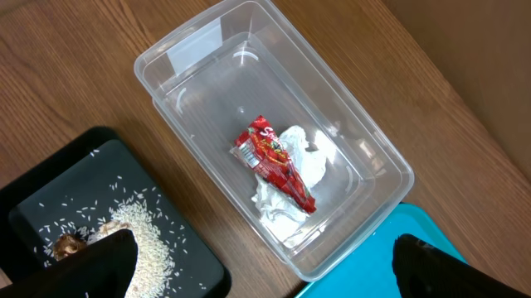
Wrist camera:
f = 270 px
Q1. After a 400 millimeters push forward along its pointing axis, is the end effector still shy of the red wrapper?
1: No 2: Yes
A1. 1

